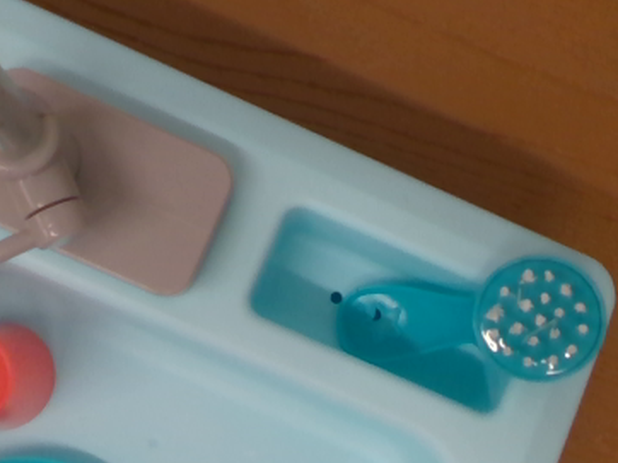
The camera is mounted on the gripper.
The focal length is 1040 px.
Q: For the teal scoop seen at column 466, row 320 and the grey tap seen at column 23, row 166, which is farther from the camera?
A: I think the teal scoop.
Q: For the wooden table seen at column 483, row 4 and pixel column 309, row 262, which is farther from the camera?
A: I think the wooden table seen at column 483, row 4.
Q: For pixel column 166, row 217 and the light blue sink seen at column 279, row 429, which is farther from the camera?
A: I think the light blue sink seen at column 279, row 429.
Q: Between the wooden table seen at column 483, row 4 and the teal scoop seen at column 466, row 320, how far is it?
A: Close to 17.2 cm.
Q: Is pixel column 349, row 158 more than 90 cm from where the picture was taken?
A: no
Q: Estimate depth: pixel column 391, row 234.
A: Somewhere near 35.4 cm.
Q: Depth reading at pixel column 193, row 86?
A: 35.5 cm, roughly.
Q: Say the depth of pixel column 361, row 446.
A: It's roughly 40.5 cm from the lens.
